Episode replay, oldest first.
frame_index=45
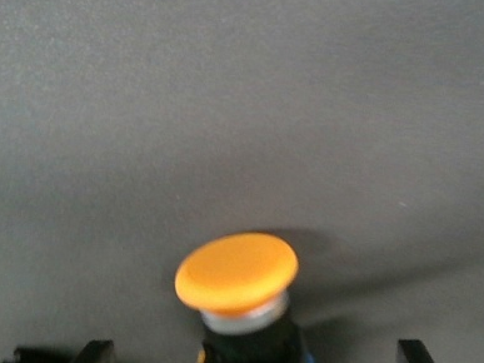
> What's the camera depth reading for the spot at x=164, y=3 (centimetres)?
15.2 cm.
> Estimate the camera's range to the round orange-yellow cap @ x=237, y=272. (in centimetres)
15.2 cm.
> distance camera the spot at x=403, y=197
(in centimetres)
16.3 cm.
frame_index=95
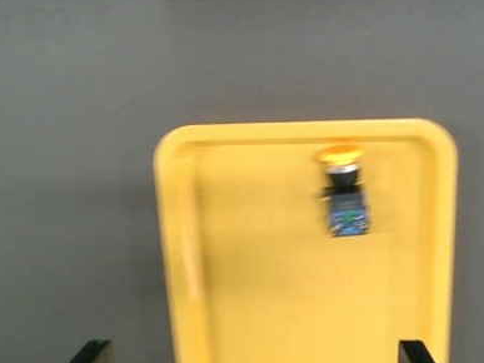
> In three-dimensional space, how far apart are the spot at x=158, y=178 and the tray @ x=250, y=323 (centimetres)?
18.1 cm.
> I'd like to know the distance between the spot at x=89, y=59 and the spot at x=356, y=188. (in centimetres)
28.0 cm.
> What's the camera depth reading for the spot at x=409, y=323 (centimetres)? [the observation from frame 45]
17.7 cm.
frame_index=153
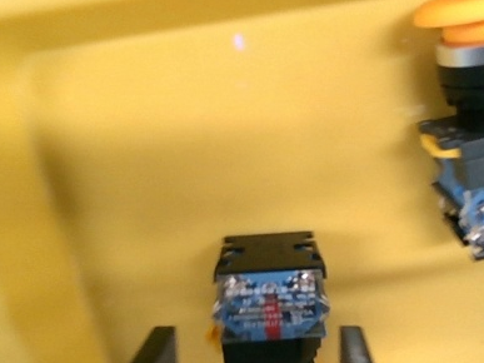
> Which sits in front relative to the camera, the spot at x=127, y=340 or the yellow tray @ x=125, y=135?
The yellow tray @ x=125, y=135.
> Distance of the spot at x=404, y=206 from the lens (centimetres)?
17.0 cm.
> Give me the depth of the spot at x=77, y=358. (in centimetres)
17.6 cm.
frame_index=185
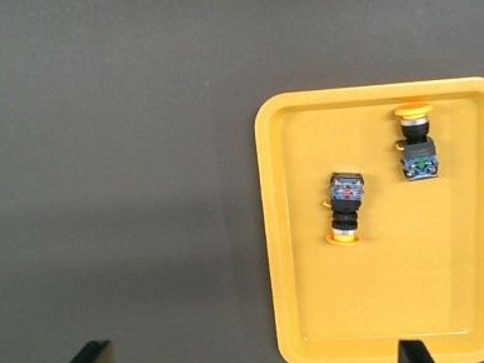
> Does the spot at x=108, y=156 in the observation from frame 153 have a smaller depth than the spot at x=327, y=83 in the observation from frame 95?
Yes.
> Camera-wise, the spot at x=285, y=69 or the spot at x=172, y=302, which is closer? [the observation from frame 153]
The spot at x=285, y=69.
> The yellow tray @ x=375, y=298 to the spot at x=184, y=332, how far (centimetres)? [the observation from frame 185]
24.7 cm.
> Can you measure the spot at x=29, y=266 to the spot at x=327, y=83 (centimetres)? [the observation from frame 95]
37.2 cm.
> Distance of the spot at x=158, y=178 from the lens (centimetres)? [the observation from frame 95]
45.2 cm.
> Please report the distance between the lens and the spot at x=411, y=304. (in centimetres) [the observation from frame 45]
17.5 cm.
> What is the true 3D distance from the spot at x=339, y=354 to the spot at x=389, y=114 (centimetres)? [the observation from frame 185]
29.5 cm.
